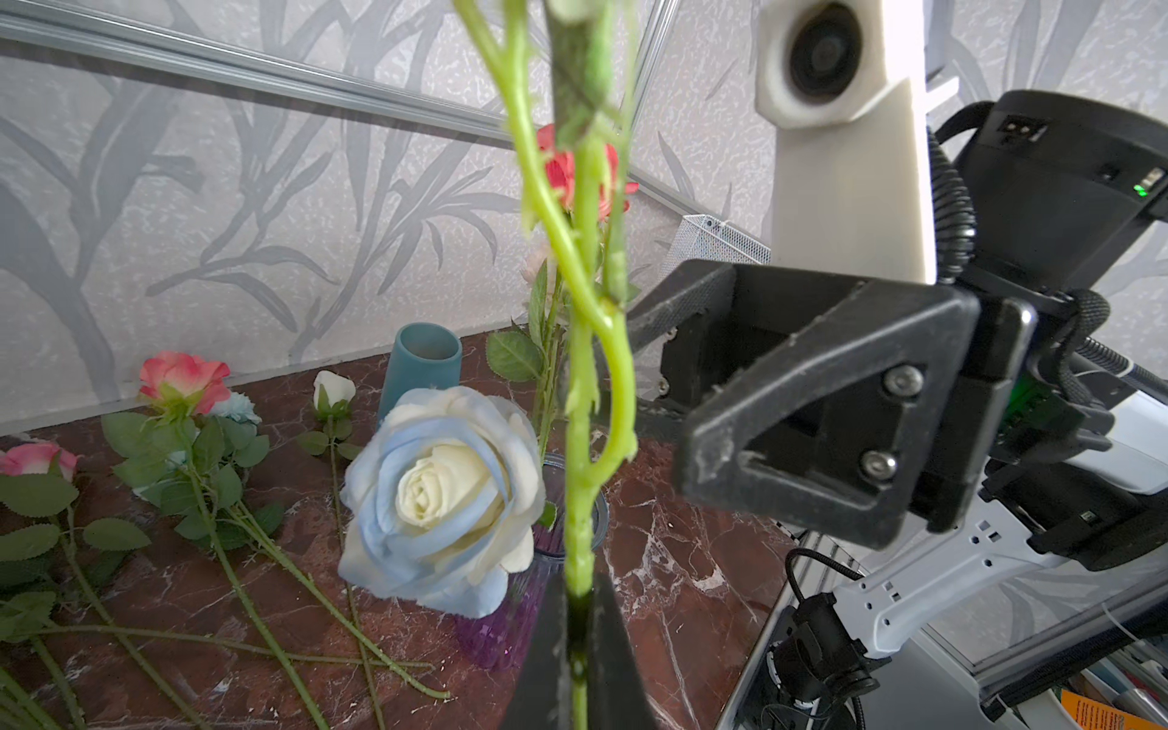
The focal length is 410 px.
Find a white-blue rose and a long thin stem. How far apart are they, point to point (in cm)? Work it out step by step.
White-blue rose: pixel (444, 482), depth ≈ 14.5 cm
Long thin stem: pixel (371, 682), depth ≈ 39.4 cm
Offset in the image plane ≈ 29.2 cm
Depth offset = 39.4 - 14.5 = 24.9 cm
Total distance = √(offset in the image plane² + depth offset²) = √(29.2² + 24.9²) = 38.4 cm
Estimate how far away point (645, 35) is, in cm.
78.3
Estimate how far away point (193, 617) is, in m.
0.39
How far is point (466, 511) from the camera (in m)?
0.14
